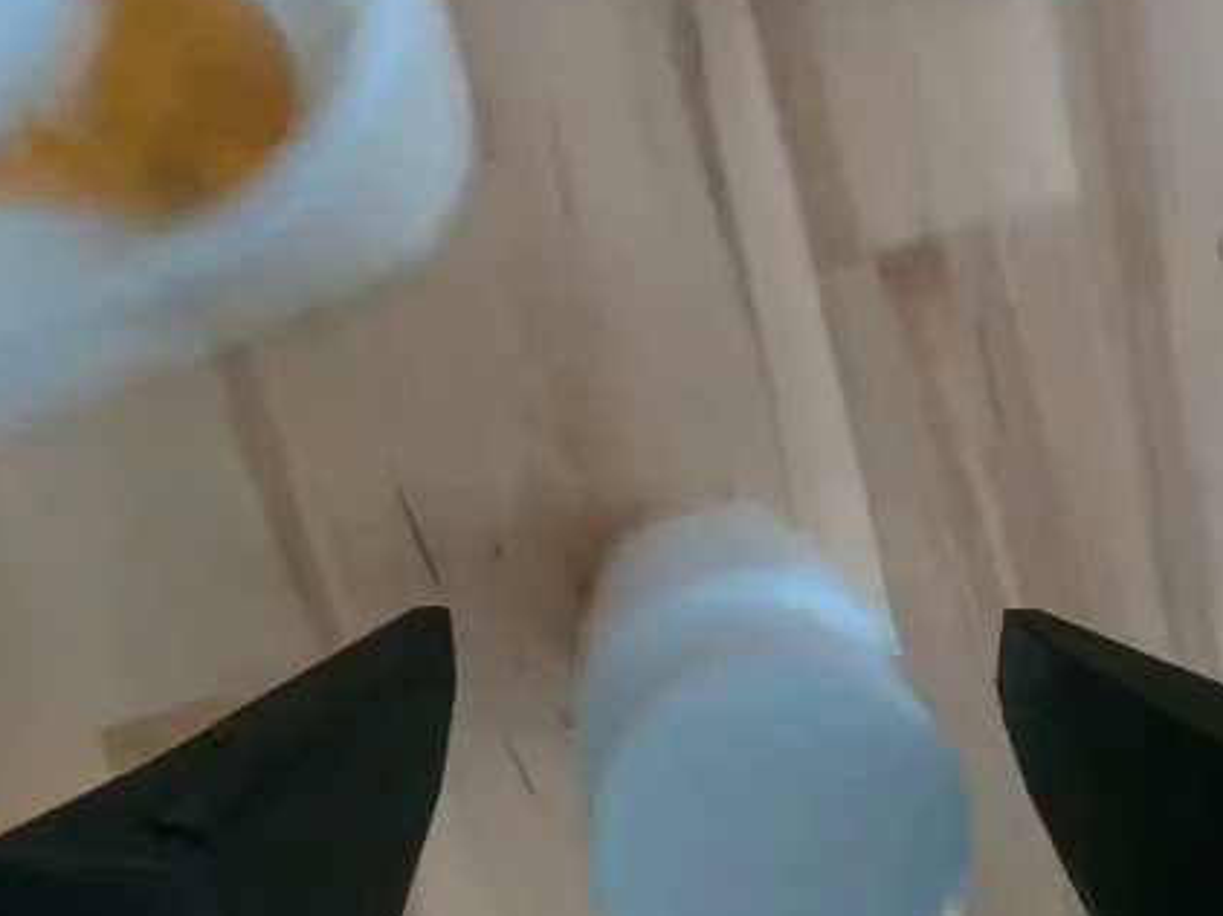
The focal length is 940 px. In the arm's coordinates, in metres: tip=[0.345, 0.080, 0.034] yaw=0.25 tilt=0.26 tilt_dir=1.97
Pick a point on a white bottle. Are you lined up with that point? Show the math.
White bottle: at (769, 760)
Going straight down, the gripper lands at: (740, 643)
Offset right in the picture ≈ 0.001 m
Offset up in the picture ≈ -0.002 m
Picture right, in the arm's axes = (cos(yaw), sin(yaw)) = (cos(0.25), sin(0.25)) = (0.969, 0.247)
Picture up, in the arm's axes = (-sin(yaw), cos(yaw)) = (-0.247, 0.969)
Move = offset right * picture right + offset up * picture up = 0.001 * (0.969, 0.247) + (-0.002) * (-0.247, 0.969) = (0.001, -0.002) m
New position = tip + move = (0.345, 0.080) + (0.001, -0.002) = (0.346, 0.078) m
Length of the move = sqrt(0.001^2 + (-0.002)^2) = 0.002 m
Lined up (within 0.02 m)? 0.002 < 0.02, so yes
